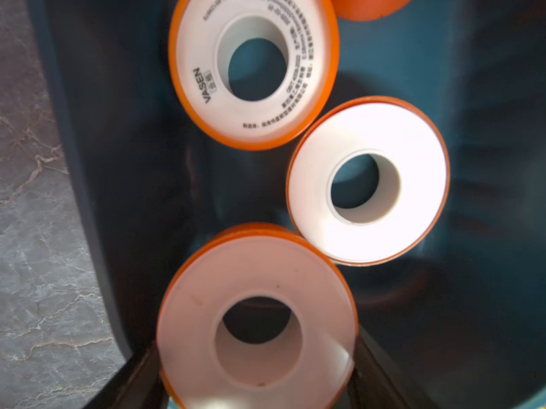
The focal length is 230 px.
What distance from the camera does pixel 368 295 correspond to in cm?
14.6

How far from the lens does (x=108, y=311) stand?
83mm

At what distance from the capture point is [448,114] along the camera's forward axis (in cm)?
11.8

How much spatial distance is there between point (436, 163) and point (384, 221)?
0.098ft

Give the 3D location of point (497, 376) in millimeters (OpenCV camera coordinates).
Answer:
(85, 62, 94)

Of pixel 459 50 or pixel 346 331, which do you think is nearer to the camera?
pixel 346 331

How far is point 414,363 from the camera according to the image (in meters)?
0.116

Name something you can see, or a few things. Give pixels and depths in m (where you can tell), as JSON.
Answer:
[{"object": "orange roll", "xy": [256, 318]}, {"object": "storage box", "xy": [500, 159], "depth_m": 0.097}]

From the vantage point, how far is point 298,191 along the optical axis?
10.5cm

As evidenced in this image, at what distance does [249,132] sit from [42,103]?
12.9 cm

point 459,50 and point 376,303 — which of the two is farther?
point 376,303

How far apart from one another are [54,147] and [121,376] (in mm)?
137

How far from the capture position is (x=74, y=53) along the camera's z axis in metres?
0.066

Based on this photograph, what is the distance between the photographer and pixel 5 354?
0.171 meters

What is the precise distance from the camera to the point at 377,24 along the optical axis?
111 mm

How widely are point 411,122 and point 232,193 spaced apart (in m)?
0.090

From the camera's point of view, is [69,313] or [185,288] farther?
[69,313]

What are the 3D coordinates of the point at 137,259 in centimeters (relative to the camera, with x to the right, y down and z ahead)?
(-5.8, 2.2, 9.5)
